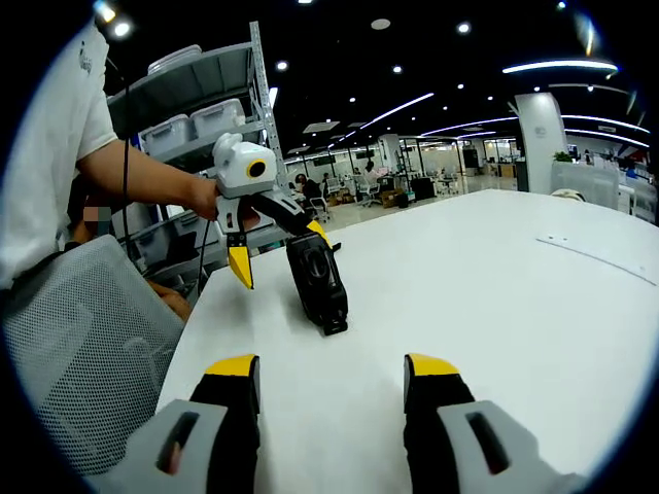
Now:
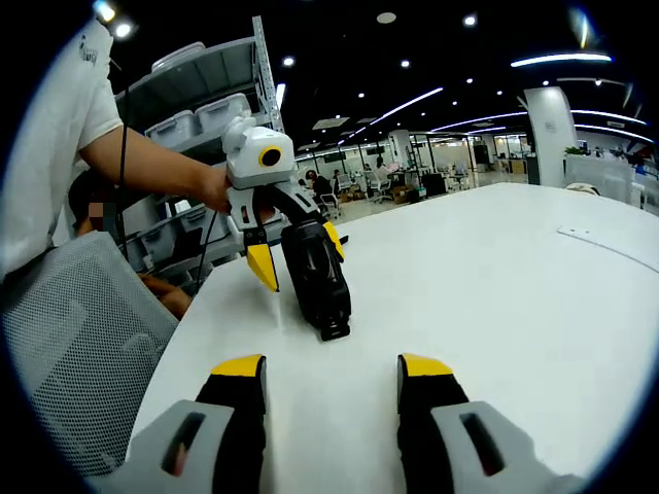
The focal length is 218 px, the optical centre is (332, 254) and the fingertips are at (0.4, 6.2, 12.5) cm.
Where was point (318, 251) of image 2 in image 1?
[321, 260]
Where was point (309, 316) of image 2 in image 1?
[312, 316]
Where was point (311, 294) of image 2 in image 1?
[314, 297]
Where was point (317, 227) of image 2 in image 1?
[319, 239]
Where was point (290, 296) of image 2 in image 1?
[294, 298]
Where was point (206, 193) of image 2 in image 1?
[197, 203]
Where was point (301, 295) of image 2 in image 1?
[304, 298]
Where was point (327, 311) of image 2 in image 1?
[328, 311]
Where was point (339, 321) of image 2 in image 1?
[338, 319]
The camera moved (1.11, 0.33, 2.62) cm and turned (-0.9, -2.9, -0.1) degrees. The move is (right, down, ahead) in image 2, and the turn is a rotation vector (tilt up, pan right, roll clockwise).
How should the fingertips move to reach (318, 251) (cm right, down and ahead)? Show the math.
Same point in image 1: (321, 260)
Lens distortion: small
Without the rotation = (321, 260) rotated by (0.9, 2.9, 0.1) degrees = (332, 257)
Parallax in x = 332 - 318 = 14 px
Pixels from centre = 332 - 332 = 0 px
Depth = (focal length · move right - pixels from centre · move ahead) / parallax = (218 · 1.11 - 0 · 2.62) / 14 = (241.98 - 0) / 14 = 241.98 / 14 = 17.3 cm
Right of the camera = (x - centre x) · depth / focal length = (318 - 332) · 17.3 / 218 = -1.1 cm
Down from the camera = (y - centre y) · depth / focal length = (251 - 254) · 17.3 / 218 = -0.2 cm
From the fingertips = (right, down, depth) - fingertips = (-1.1, -0.2, 17.3) - (0.4, 6.2, 12.5) = (-1.5, -6.4, 4.8) cm
Between the fingers? no
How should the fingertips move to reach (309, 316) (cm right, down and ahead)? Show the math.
Same point in image 1: (312, 316)
Lens distortion: small
Without the rotation = (312, 316) rotated by (0.9, 2.9, 0.1) degrees = (323, 312)
Parallax in x = 323 - 309 = 14 px
Pixels from centre = 323 - 332 = -9 px
Depth = (focal length · move right - pixels from centre · move ahead) / parallax = (218 · 1.11 - (-9) · 2.62) / 14 = (241.98 - (-23.58)) / 14 = 265.56 / 14 = 19.0 cm
Right of the camera ≈ -2.1 cm
Down from the camera ≈ 5.6 cm
From the fingertips = (right, down, depth) - fingertips = (-2.1, 5.6, 19.0) - (0.4, 6.2, 12.5) = (-2.5, -0.6, 6.5) cm
Between the fingers? no
